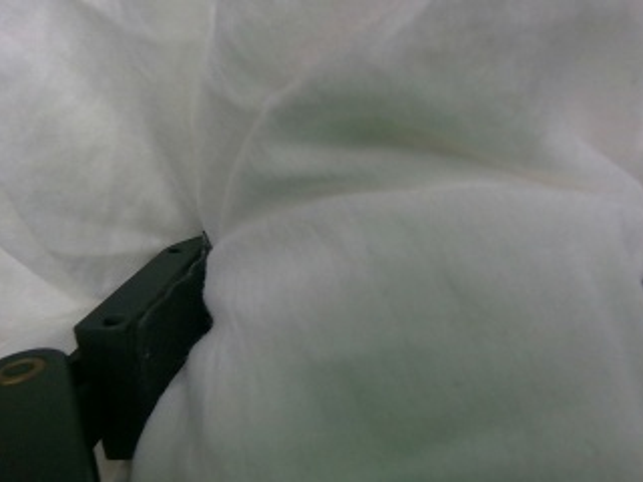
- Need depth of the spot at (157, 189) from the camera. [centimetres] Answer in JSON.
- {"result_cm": 11.0}
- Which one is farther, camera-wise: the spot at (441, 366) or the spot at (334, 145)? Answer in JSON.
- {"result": "spot at (334, 145)"}
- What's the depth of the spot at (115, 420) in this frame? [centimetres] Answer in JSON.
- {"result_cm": 7.1}
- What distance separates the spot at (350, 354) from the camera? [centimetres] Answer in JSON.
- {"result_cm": 6.4}
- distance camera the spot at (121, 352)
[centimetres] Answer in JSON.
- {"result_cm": 6.9}
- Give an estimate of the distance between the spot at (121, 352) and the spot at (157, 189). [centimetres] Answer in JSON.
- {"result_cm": 5.1}
